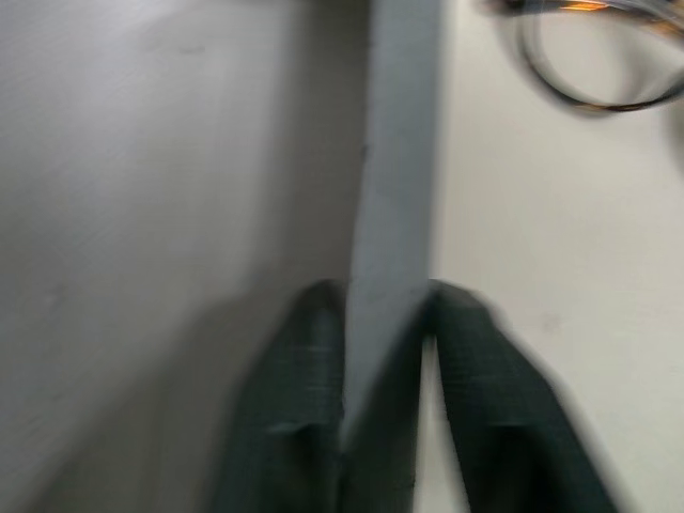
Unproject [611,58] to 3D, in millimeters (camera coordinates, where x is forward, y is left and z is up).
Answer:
(143, -93, 69)

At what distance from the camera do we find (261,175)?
0.118 m

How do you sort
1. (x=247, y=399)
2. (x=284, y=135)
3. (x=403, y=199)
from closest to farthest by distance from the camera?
1. (x=247, y=399)
2. (x=403, y=199)
3. (x=284, y=135)

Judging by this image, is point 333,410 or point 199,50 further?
point 199,50

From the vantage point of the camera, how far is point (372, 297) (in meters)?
0.083

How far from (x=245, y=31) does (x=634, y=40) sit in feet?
0.435

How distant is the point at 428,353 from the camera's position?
84 mm

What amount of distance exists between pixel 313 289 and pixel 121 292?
0.186ft

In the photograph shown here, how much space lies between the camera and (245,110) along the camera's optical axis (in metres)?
0.123

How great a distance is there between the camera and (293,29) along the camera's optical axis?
13.1cm

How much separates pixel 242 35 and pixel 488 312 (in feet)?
0.366

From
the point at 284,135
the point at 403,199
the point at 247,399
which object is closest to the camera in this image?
the point at 247,399

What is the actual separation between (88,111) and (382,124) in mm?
87

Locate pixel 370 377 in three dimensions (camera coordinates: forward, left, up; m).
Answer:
(0.077, -0.005, -0.022)

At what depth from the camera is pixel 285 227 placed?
0.379 ft

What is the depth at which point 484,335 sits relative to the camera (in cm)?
7.1

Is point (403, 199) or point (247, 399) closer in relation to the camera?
point (247, 399)

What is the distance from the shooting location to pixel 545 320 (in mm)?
126

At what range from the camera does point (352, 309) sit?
0.268 ft

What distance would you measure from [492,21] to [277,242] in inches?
4.17

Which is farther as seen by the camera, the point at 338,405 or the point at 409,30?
the point at 409,30

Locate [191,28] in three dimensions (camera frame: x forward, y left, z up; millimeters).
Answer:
(129, 47, 71)

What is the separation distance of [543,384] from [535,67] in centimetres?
11.7
